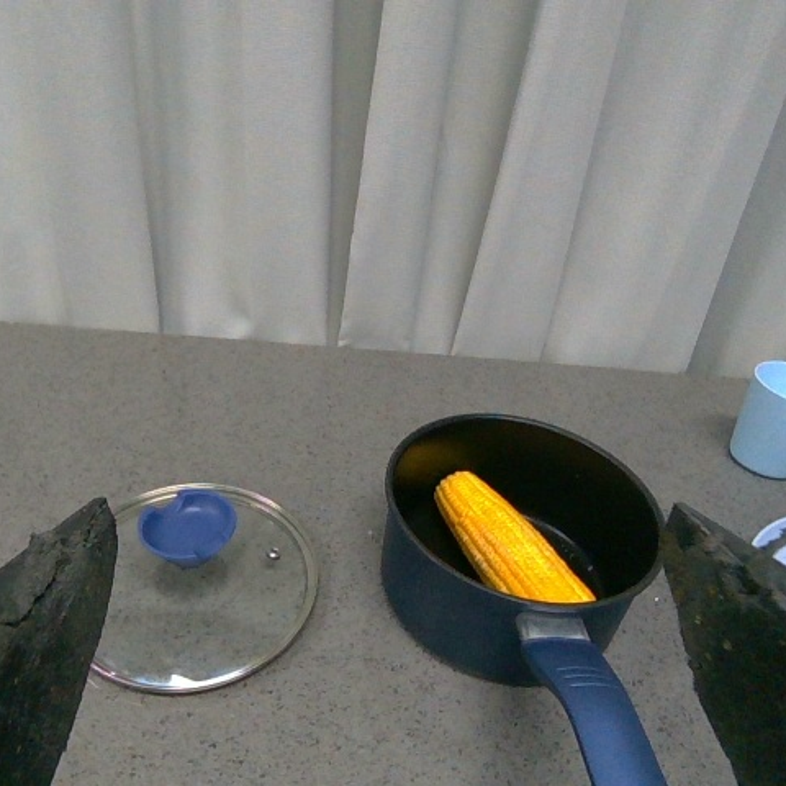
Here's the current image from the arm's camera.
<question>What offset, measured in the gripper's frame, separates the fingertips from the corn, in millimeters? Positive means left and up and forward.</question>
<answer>-104, -208, 211</answer>
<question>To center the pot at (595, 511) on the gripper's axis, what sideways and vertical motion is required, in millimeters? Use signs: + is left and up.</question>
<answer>-178, -222</answer>
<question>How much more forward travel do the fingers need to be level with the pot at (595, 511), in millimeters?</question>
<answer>273</answer>
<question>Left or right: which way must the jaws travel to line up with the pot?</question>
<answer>right</answer>
